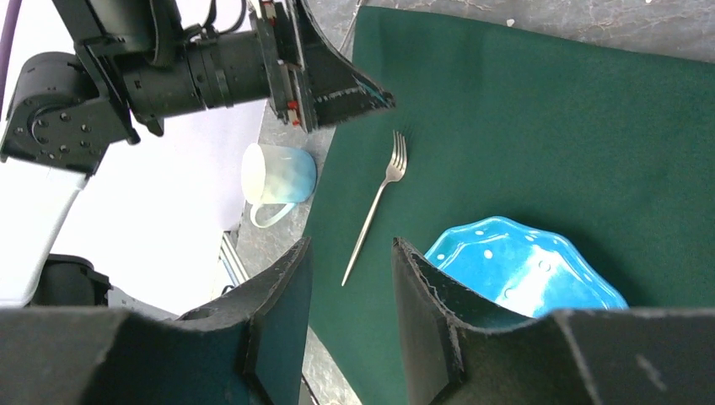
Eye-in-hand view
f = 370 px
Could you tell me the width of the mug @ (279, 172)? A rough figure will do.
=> 11 cm
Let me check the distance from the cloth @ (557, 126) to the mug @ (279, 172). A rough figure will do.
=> 36 cm
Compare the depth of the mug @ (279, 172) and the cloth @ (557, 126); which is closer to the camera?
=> the cloth
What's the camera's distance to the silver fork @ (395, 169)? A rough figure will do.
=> 41 cm
